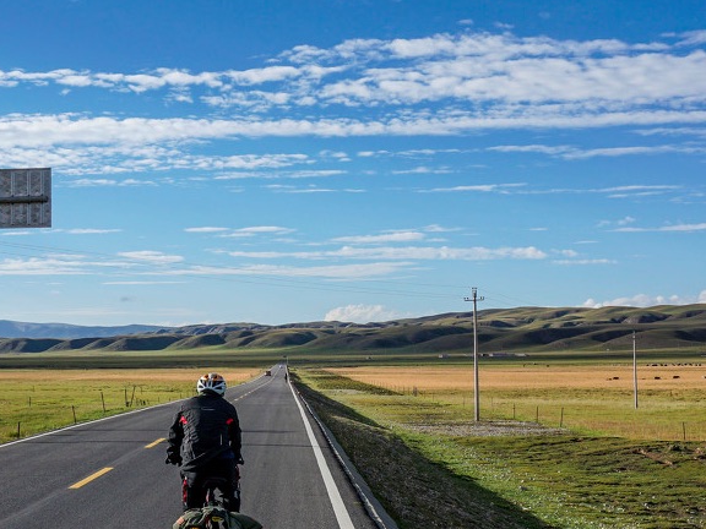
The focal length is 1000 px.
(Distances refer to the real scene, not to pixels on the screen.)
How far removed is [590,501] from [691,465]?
27.6 ft

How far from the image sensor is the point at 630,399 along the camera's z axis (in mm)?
78820

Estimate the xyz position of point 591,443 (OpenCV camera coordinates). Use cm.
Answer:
(931, 702, 3941)

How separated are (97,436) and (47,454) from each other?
5550 mm

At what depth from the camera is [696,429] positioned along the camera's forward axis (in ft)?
160

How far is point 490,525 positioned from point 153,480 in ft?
20.4

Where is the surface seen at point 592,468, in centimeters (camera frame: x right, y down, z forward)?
(798, 680, 3363)

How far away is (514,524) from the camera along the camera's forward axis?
2106cm

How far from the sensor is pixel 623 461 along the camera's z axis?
3487 cm

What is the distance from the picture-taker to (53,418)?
48434 mm

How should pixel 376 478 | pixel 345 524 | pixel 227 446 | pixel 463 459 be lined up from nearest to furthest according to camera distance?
pixel 227 446
pixel 345 524
pixel 376 478
pixel 463 459

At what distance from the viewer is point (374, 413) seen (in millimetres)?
63168

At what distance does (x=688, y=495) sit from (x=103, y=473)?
55.0 ft

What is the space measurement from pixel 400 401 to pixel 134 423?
47.3 m

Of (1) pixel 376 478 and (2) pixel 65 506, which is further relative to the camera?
(1) pixel 376 478

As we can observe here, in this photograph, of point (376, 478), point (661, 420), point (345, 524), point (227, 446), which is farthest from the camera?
point (661, 420)

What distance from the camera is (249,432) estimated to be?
3045cm

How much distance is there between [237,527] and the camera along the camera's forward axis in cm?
878

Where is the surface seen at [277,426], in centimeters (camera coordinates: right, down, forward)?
(-252, 542, 3344)

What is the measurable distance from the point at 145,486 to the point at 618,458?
22956 millimetres

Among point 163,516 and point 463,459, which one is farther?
point 463,459

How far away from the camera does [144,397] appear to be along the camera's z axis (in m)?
72.1

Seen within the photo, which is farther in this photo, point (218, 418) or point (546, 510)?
point (546, 510)
